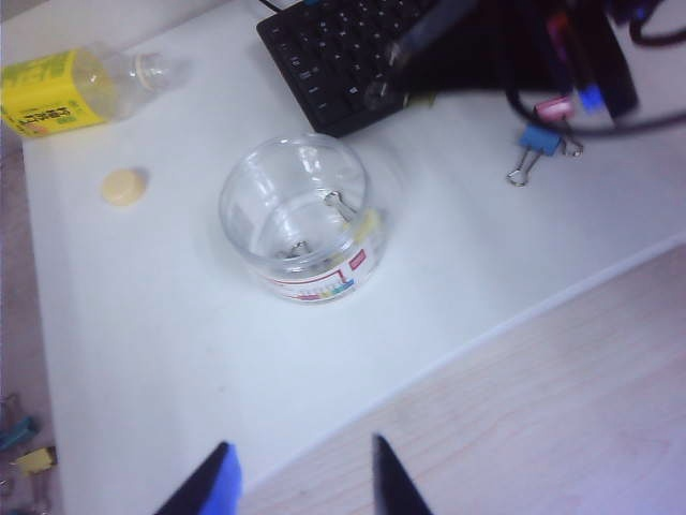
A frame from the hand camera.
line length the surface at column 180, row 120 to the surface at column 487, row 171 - 28.5 centimetres
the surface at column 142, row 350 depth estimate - 35.5 centimetres
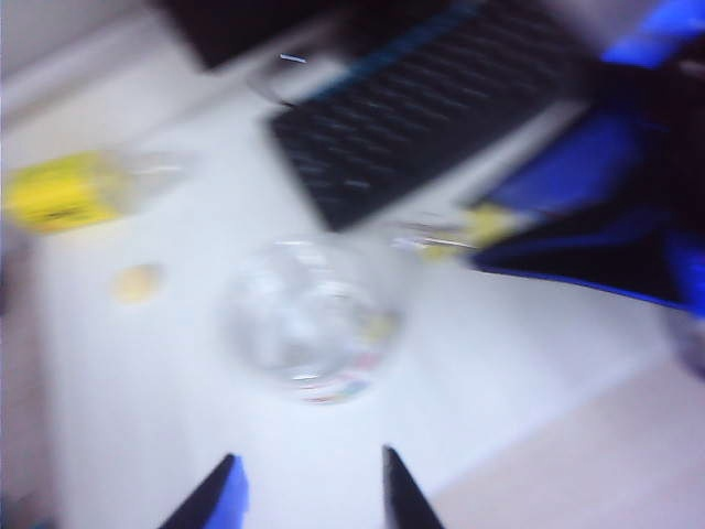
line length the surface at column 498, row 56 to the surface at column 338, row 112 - 14.7 centimetres
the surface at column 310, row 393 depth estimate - 31.8 centimetres
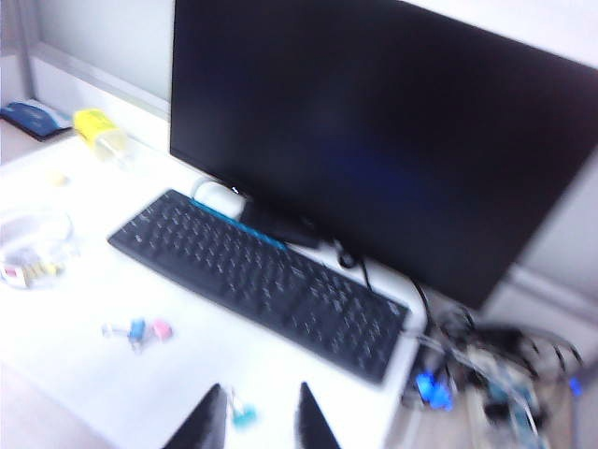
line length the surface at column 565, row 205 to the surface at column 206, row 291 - 50.3 centimetres
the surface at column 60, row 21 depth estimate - 82.4 centimetres
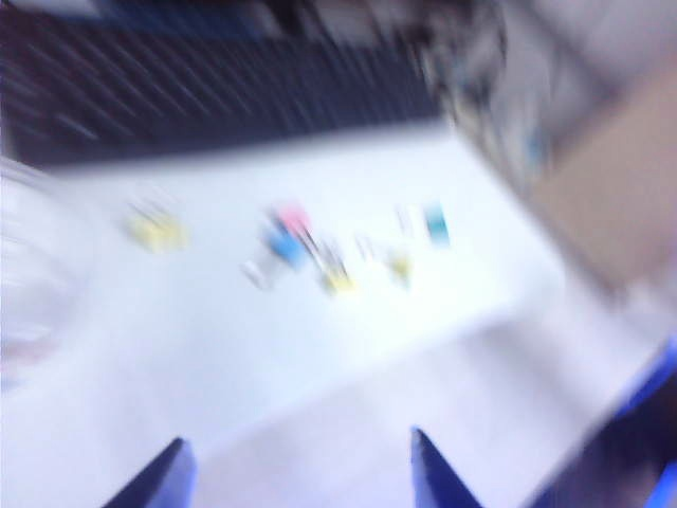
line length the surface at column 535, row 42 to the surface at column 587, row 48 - 8.3 centimetres
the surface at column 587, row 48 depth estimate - 70.8 centimetres
